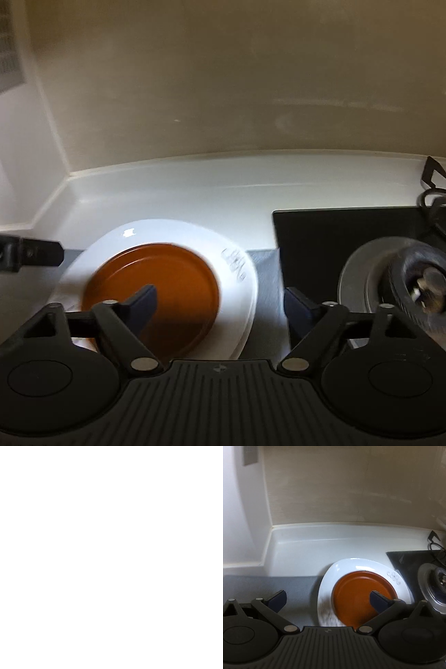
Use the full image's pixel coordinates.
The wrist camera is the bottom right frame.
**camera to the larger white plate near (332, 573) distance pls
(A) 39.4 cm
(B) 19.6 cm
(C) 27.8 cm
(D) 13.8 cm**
C

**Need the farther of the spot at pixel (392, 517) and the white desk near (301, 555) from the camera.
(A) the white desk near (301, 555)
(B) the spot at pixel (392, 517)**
B

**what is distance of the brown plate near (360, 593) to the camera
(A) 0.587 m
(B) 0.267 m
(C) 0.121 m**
B

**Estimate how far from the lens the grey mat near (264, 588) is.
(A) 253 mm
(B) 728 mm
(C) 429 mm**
A

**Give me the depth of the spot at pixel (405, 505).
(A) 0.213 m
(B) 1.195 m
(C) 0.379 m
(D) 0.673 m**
C

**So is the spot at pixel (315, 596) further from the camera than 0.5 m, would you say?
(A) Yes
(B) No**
B

